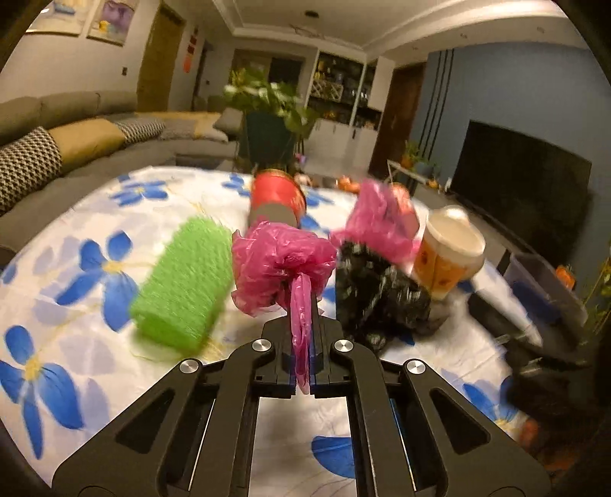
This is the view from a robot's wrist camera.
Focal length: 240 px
> Measure how much further back point column 183, row 97 is relative to the pink bag near column 280, row 263. I need it in centimetres.
284.2 centimetres.
> Distance of point column 318, row 155 from the lens? I need it in centimetres.
448.3 centimetres.
> Camera-to-point column 192, row 124 range? I need it in centimetres.
173.6 centimetres.
> Of point column 352, row 116 and point column 216, row 211, which lies nearer to the camera?
Point column 216, row 211.
> What's the depth to point column 294, row 320? I need it in centimetres.
9.5 centimetres.
> What distance is point column 159, row 292 from the camera at? I need it in centimetres.
12.6 centimetres.
